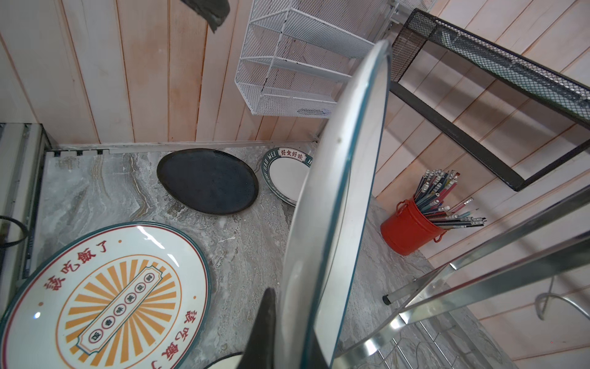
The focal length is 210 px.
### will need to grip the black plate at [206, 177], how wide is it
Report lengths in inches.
about 7.8in

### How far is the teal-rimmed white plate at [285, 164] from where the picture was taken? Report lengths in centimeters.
about 56.9cm

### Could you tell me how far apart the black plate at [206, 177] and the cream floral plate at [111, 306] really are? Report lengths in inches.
about 9.4in

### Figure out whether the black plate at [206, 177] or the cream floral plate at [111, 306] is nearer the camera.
the cream floral plate

